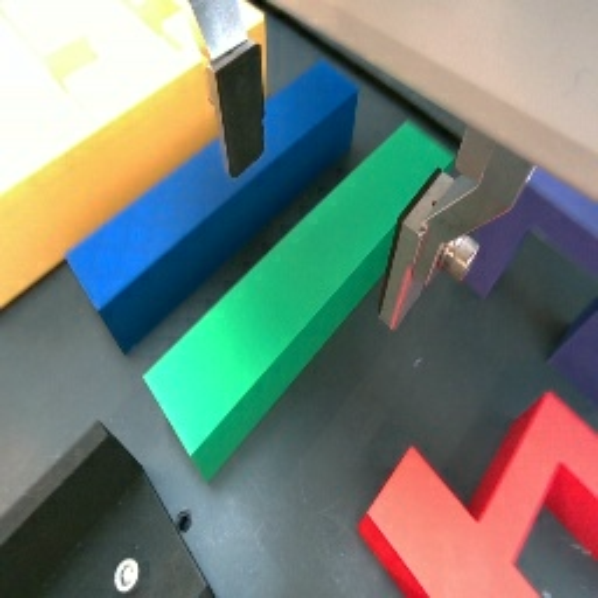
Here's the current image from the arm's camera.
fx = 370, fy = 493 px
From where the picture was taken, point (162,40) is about 259 mm away.
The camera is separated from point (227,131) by 145 mm.
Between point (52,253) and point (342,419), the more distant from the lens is point (52,253).
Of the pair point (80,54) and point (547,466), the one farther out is point (80,54).
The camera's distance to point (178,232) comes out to 197 mm.
